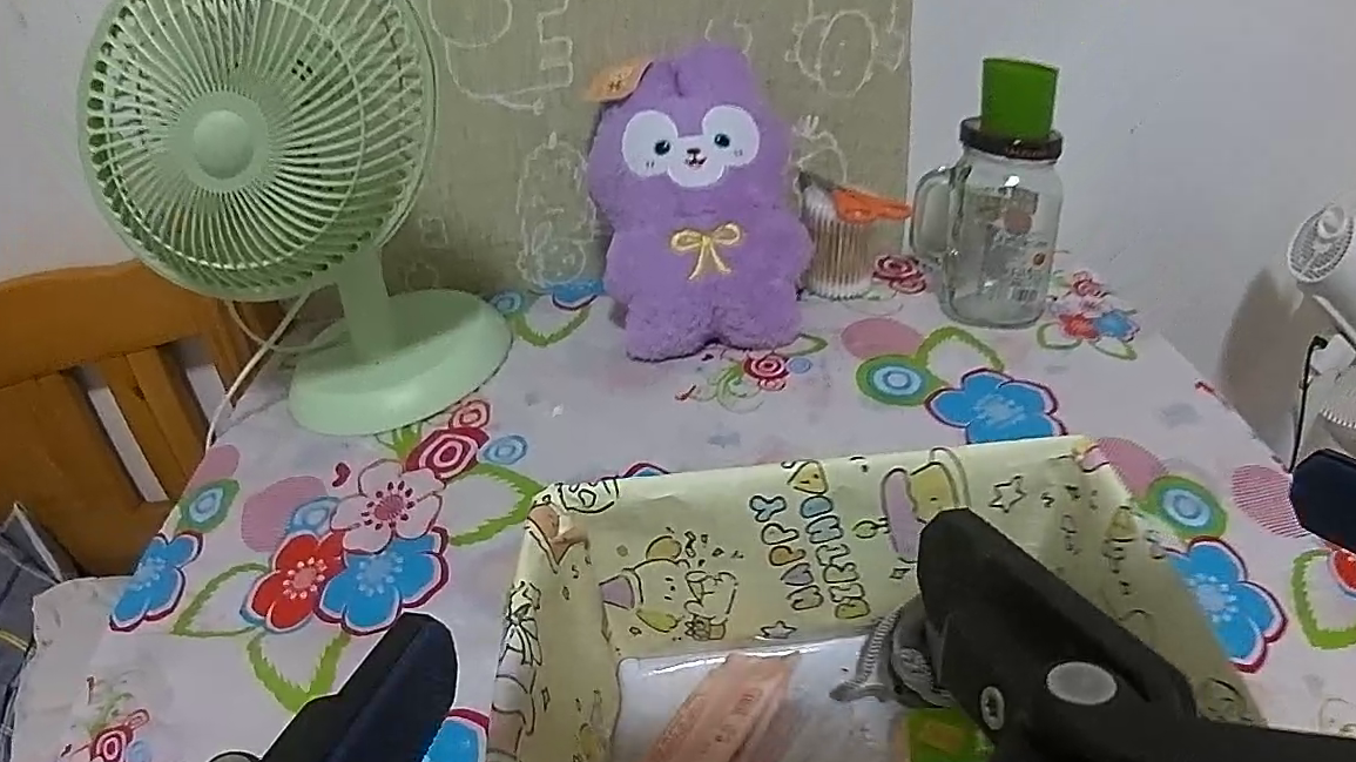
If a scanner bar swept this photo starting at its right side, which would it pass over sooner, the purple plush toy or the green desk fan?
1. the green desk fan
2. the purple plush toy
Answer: 2
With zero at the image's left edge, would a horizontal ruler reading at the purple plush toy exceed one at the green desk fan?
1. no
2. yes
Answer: 2
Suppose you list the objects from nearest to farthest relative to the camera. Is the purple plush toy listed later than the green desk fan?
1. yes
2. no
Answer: 1
